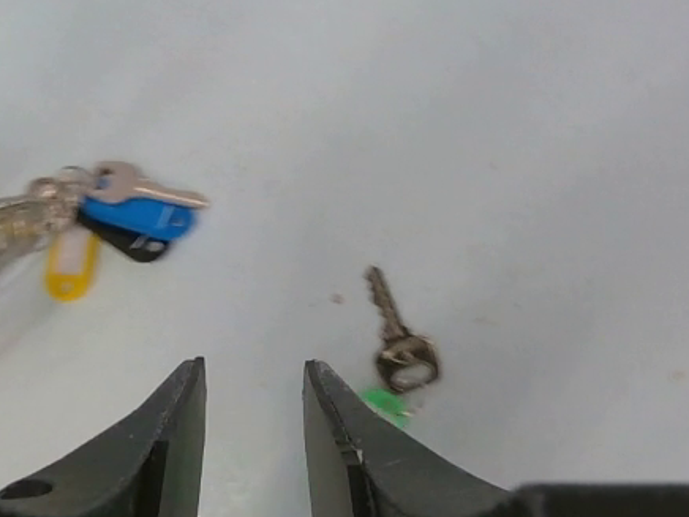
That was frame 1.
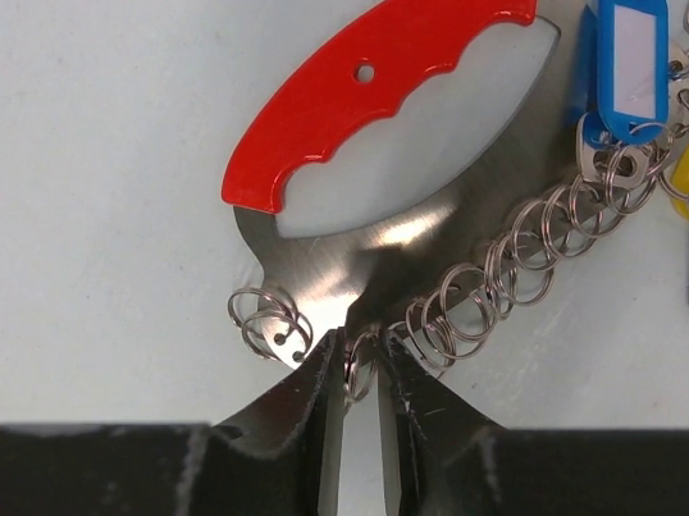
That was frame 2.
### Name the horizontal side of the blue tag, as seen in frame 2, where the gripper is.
left

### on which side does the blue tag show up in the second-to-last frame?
left

